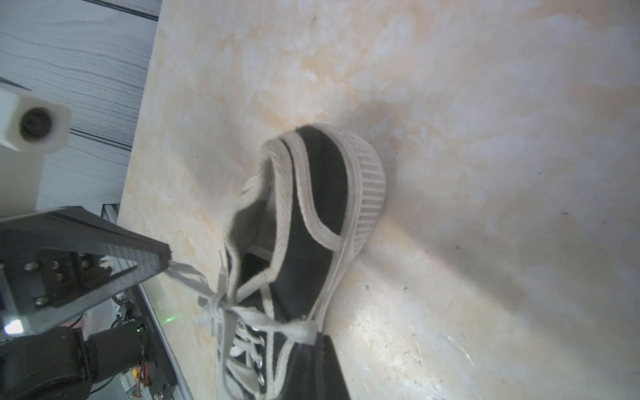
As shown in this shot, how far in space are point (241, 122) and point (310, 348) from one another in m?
0.213

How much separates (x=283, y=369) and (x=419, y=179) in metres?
0.136

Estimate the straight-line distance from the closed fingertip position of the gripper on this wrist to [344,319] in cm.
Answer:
7.8

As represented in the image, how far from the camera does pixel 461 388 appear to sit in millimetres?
126

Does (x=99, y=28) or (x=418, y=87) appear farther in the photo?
(x=99, y=28)

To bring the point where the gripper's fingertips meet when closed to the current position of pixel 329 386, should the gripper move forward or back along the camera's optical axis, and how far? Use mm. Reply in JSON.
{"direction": "back", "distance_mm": 30}

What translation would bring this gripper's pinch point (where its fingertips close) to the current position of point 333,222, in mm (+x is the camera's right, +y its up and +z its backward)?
(8, 45, -19)

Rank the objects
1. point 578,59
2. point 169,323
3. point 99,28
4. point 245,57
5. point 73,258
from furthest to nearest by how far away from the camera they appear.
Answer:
point 99,28 → point 169,323 → point 245,57 → point 73,258 → point 578,59

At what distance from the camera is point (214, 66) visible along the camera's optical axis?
25.7 centimetres

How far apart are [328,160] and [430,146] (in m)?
0.068

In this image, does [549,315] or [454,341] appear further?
[454,341]

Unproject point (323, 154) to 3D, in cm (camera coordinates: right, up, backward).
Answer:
(0.4, 2.6, -10.9)

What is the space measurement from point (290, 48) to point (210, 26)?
0.457 feet

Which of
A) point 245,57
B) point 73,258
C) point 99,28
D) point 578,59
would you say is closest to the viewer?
point 578,59

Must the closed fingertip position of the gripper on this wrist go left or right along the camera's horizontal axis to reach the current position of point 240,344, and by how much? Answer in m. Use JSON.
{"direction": "left", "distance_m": 0.057}

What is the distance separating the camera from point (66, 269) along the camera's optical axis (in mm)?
135

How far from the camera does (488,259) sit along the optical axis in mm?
119

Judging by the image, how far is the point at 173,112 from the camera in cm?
31.2

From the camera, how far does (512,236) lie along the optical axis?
0.114 meters

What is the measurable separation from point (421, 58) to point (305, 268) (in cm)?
13.6

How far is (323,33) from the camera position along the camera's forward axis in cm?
17.5

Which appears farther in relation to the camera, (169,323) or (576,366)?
(169,323)

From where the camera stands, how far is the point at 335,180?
11.1 cm

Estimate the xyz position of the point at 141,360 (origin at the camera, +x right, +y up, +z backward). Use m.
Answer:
(-0.261, -0.207, -0.334)

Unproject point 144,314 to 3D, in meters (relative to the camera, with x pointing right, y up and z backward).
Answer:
(-0.271, -0.150, -0.354)

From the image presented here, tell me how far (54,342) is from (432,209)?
422 millimetres

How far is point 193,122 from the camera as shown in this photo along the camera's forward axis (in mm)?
283
